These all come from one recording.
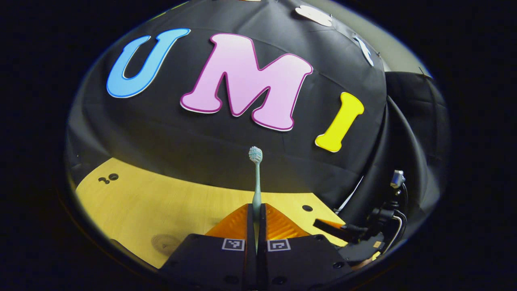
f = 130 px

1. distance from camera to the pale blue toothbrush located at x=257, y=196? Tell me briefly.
Maybe 13.9 cm.
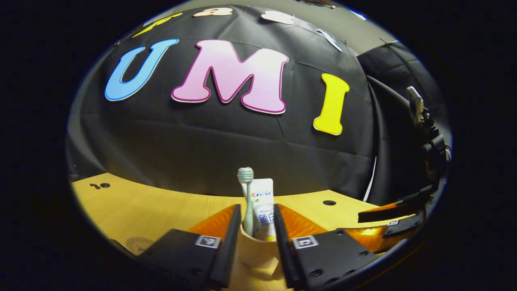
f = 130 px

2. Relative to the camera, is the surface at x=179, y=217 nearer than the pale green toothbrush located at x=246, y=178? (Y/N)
N.
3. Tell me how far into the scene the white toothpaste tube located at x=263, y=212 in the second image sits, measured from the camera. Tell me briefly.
Roughly 13.9 cm.
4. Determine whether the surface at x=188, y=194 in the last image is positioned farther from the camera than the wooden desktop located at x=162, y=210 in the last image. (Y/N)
Y.
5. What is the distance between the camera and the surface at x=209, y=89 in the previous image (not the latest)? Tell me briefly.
Roughly 31.9 cm.
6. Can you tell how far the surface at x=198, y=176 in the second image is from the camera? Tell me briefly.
Its depth is about 38.0 cm.
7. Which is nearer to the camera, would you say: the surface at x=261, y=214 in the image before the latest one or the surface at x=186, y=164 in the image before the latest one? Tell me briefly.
The surface at x=261, y=214 in the image before the latest one sits closer.
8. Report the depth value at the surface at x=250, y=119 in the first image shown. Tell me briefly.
39.8 cm, roughly.
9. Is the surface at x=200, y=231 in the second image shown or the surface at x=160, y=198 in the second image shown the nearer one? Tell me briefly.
Going with the surface at x=200, y=231 in the second image shown.
